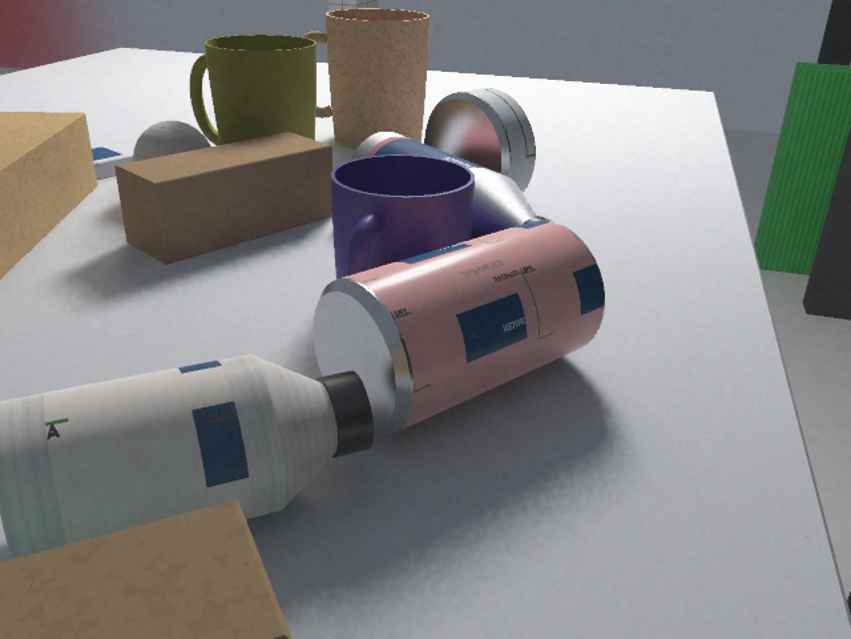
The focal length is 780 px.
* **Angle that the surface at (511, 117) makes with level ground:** 46°
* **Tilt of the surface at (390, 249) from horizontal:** 89°
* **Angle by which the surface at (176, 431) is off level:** 43°
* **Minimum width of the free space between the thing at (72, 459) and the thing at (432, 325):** 1.0 cm
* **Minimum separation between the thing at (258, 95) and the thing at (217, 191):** 1.5 cm
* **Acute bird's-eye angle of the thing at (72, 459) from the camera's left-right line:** 25°
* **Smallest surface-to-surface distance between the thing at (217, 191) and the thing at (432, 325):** 17.5 cm
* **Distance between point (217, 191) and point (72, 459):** 28.1 cm
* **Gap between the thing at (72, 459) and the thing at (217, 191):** 20.2 cm
